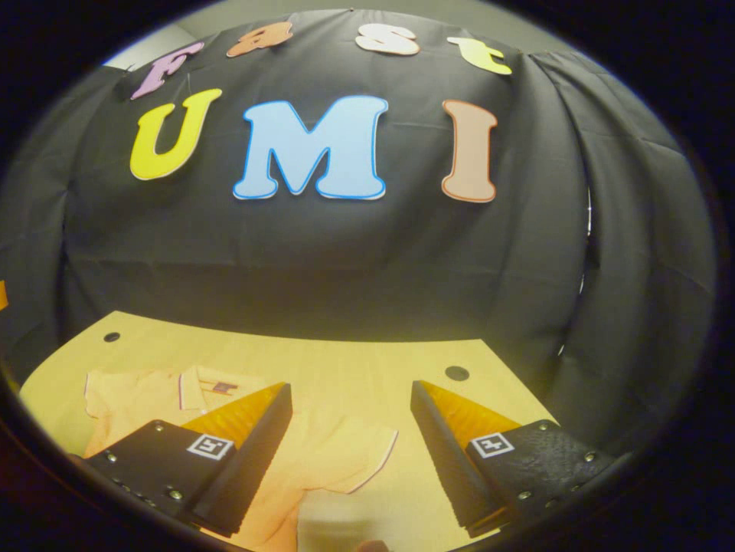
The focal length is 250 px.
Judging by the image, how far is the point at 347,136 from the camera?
1.471 ft

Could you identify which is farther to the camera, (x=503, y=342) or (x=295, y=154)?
(x=503, y=342)

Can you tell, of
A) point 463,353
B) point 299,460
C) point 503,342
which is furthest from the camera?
point 503,342

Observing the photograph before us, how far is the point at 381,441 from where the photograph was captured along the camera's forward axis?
271 mm

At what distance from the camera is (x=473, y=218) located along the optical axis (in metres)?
0.510

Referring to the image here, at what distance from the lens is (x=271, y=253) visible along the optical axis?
0.505 m

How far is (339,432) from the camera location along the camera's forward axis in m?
0.283

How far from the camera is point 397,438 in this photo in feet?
0.911

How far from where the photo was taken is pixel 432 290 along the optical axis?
554 mm

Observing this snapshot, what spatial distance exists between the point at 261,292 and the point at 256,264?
7.4 centimetres

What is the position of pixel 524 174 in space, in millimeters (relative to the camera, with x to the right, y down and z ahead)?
(399, -289, 469)

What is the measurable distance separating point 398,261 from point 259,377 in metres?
0.388

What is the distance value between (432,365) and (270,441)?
0.431m

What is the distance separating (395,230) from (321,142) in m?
0.273

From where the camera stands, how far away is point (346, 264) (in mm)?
526

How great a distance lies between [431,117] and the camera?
44.0 centimetres

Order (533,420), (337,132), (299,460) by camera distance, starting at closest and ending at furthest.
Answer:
(299,460)
(533,420)
(337,132)

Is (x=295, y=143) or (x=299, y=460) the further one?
(x=295, y=143)

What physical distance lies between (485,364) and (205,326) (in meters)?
0.694

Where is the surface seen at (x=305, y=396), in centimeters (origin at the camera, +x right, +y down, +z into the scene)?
(-9.9, 22.7, 35.0)

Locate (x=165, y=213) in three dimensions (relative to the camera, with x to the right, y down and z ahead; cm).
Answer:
(-50.9, -18.8, 44.5)

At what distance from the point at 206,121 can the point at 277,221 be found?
0.396m

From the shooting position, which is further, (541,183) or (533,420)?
(541,183)
